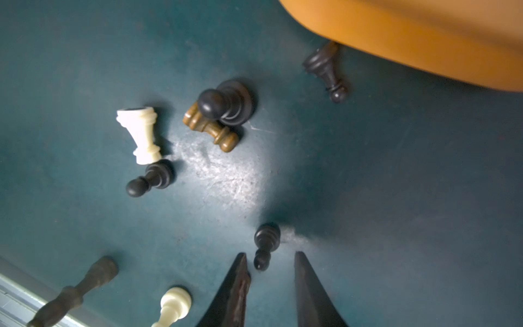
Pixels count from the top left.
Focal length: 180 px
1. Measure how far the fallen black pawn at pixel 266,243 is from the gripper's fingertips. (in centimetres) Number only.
1.4
